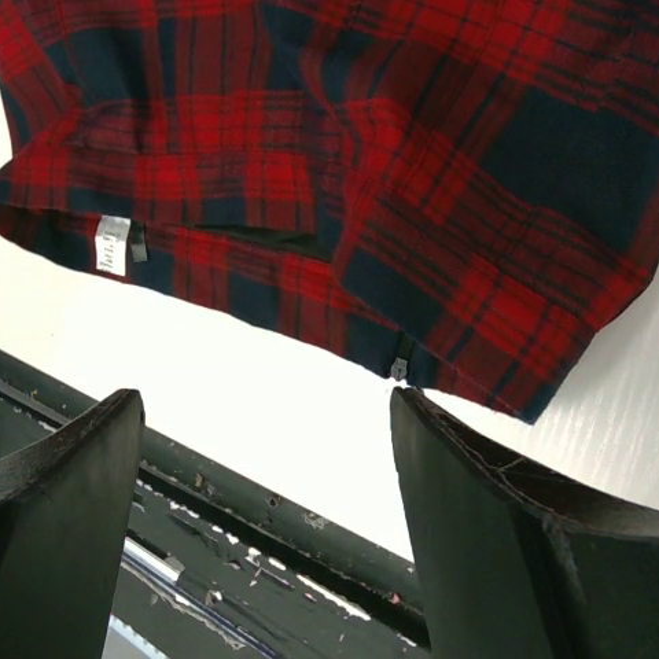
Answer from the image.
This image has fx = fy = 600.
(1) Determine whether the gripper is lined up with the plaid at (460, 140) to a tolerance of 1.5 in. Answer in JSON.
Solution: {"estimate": false}
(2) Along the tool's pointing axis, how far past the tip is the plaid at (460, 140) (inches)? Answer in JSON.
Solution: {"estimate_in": 4.9}
